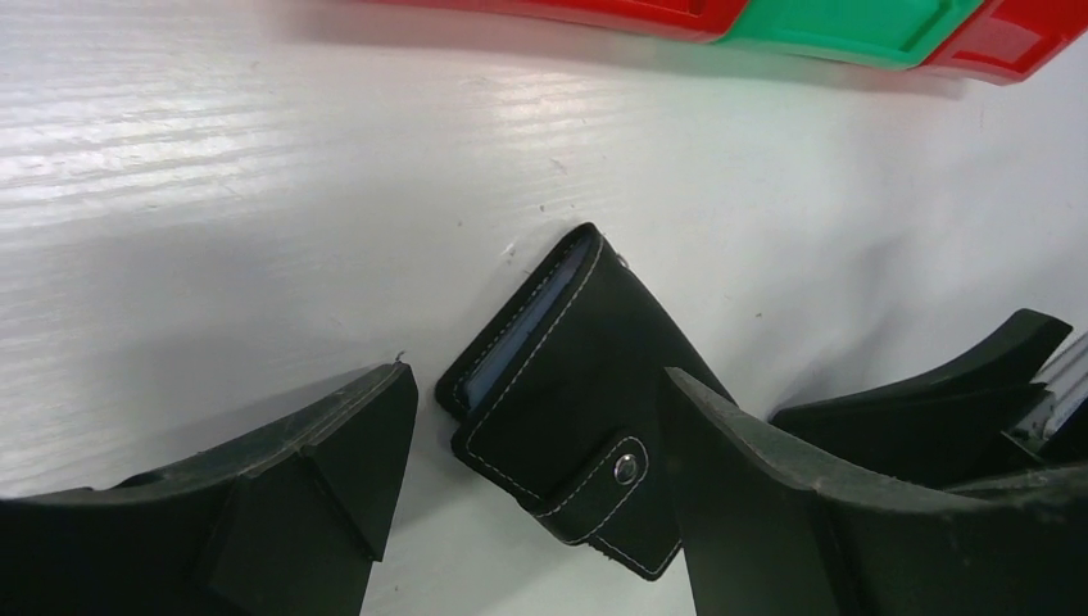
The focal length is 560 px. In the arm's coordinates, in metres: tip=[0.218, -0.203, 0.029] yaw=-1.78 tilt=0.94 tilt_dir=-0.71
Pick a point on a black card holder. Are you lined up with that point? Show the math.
Black card holder: pixel (545, 390)
Where the gripper would land, going straight down: (519, 371)
Error right in the picture: about 0.009 m
Error up in the picture: about -0.006 m
Picture right, in the arm's axes = (cos(yaw), sin(yaw)) = (cos(-1.78), sin(-1.78)) = (-0.208, -0.978)
Picture up, in the arm's axes = (-sin(yaw), cos(yaw)) = (0.978, -0.208)
Move = error right * picture right + error up * picture up = 0.009 * (-0.208, -0.978) + (-0.006) * (0.978, -0.208) = (-0.008, -0.008) m
New position = tip + move = (0.218, -0.203) + (-0.008, -0.008) = (0.210, -0.211) m
Distance to move = sqrt((-0.008)^2 + (-0.008)^2) = 0.011 m
Lined up (within 0.02 m)? 0.011 < 0.02, so yes
